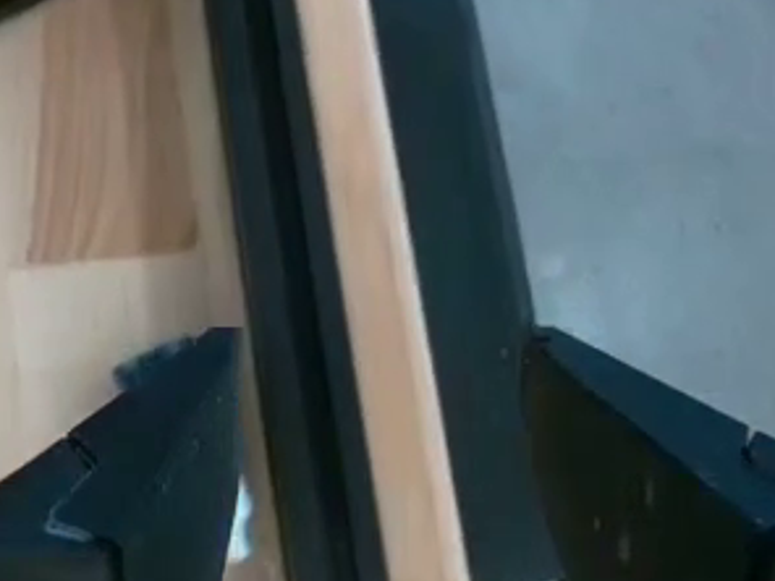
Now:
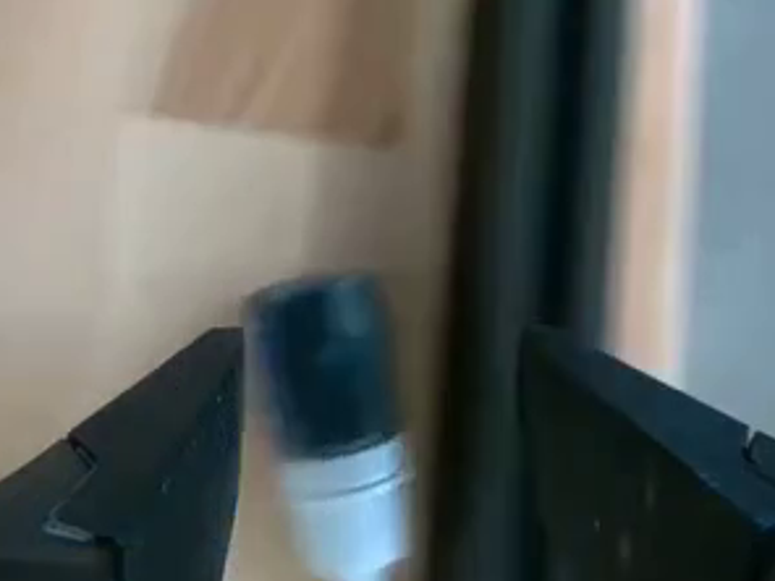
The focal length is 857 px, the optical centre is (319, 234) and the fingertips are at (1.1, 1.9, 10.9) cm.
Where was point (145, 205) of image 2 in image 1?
[34, 327]
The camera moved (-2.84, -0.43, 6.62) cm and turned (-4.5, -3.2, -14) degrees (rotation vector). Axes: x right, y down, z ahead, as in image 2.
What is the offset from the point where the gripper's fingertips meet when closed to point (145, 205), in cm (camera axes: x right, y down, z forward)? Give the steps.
In image 1: (34, 327)
Lens distortion: small
Without the rotation = (34, 327) rotated by (4.5, 3.2, 14) degrees = (81, 195)
Parallax in x = 81 - 145 = -64 px
Pixels from centre = 81 - 319 = -238 px
Depth = (focal length * move right - pixels from centre * move ahead) / parallax = (857 * (-2.84) - (-238) * 6.62) / (-64) = (-2433.88 - (-1575.56)) / (-64) = -858.32 / (-64) = 13.4 cm
Right of the camera = (x - centre x) * depth / focal length = (145 - 319) * 13.4 / 857 = -2.7 cm
Down from the camera = (y - centre y) * depth / focal length = (205 - 234) * 13.4 / 857 = -0.5 cm
From the fingertips = (right, down, depth) - fingertips = (-2.7, -0.5, 13.4) - (1.1, 1.9, 10.9) = (-3.8, -2.4, 2.5) cm
If I closed now, would that point be between the fingertips? no
